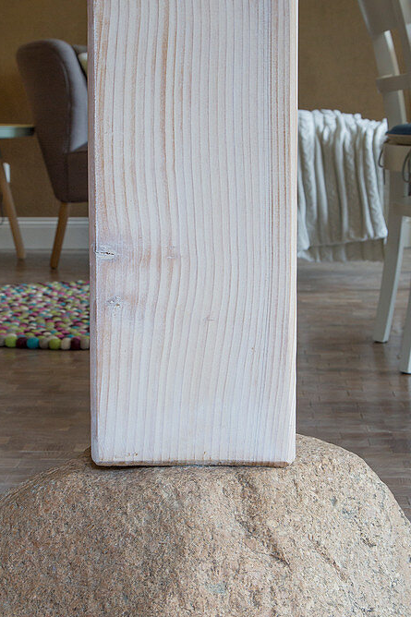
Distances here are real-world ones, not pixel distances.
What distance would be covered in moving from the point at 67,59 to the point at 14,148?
3.91 ft

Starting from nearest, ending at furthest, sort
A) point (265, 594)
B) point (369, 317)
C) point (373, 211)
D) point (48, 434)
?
point (265, 594), point (48, 434), point (369, 317), point (373, 211)

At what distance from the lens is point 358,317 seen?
3266mm

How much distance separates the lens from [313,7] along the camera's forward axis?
17.1 ft

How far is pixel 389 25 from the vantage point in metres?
2.63

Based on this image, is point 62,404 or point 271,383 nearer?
point 271,383

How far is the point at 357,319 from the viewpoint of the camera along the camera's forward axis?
3.23 metres

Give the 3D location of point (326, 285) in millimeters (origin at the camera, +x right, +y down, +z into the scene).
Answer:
(486, -89, 4035)

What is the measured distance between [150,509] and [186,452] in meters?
0.07

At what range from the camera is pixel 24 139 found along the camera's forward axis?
5.24m

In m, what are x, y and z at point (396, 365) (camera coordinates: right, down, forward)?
(0.49, 0.15, 2.55)

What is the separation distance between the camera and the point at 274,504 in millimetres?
1019

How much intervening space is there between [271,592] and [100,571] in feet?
0.56

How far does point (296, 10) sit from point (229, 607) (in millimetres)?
585

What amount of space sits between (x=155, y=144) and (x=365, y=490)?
0.44 meters

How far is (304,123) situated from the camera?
4.20 m

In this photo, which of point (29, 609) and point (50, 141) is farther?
point (50, 141)

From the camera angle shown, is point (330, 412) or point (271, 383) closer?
point (271, 383)

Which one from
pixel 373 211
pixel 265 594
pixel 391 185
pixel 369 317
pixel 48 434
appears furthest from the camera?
pixel 373 211

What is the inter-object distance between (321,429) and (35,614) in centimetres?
105

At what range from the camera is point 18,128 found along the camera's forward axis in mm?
4351

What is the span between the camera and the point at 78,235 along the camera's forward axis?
5282mm

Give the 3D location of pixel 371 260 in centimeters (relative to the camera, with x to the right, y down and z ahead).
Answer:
(70, -20, 426)
